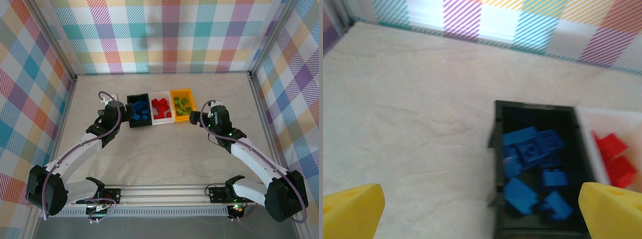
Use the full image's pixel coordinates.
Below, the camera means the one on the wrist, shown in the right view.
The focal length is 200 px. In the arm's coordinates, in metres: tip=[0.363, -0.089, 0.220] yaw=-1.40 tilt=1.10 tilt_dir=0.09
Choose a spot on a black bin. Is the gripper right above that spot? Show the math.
Black bin: at (535, 106)
Going straight down, the gripper lands at: (455, 236)
Gap right in the picture: about 0.095 m
Gap up in the picture: about 0.152 m
Picture right, in the arm's axes = (cos(yaw), sin(yaw)) = (cos(-1.40), sin(-1.40)) = (0.170, -0.985)
Picture up, in the arm's axes = (-sin(yaw), cos(yaw)) = (0.985, 0.170)
Move = gap right * picture right + gap up * picture up = 0.095 * (0.170, -0.985) + 0.152 * (0.985, 0.170) = (0.166, -0.068) m
New position = tip + move = (0.363, -0.089) + (0.166, -0.068) = (0.529, -0.157) m
Length of the move = sqrt(0.166^2 + (-0.068)^2) = 0.179 m
Lined up (within 0.02 m)? 0.179 >= 0.02, so no
